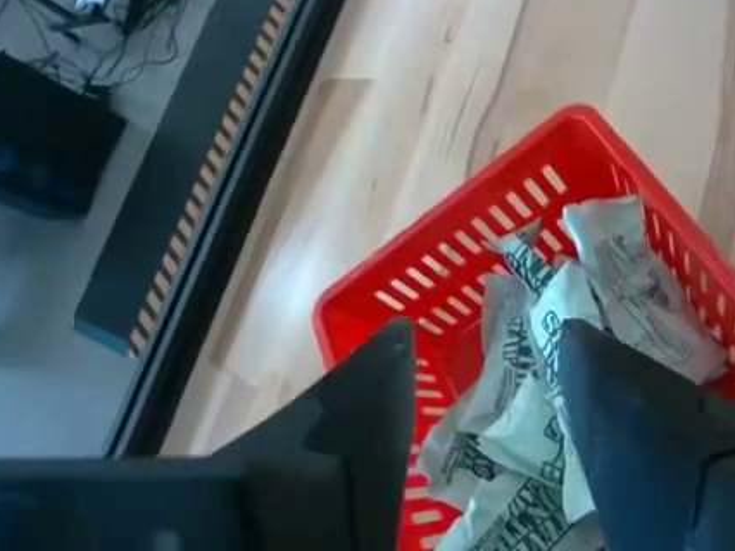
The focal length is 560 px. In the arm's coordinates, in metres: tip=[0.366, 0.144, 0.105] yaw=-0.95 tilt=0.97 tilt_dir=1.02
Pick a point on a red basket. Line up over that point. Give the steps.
Red basket: at (573, 163)
Going straight down, the gripper lands at: (613, 428)
Error right in the picture ≈ 0.010 m, after correcting for the viewing angle (in raw pixels, the point is left of the landing spot)
Error up in the picture ≈ 0.071 m
Picture right, in the arm's axes = (cos(yaw), sin(yaw)) = (cos(-0.95), sin(-0.95)) = (0.582, -0.813)
Picture up, in the arm's axes = (-sin(yaw), cos(yaw)) = (0.813, 0.582)
Move = error right × picture right + error up × picture up = 0.010 × (0.582, -0.813) + 0.071 × (0.813, 0.582) = (0.064, 0.033) m
New position = tip + move = (0.366, 0.144) + (0.064, 0.033) = (0.430, 0.177) m
Distance to move = √(0.064² + 0.033²) = 0.072 m
Lined up already (within 0.02 m)? 0.072 ≥ 0.02, so no
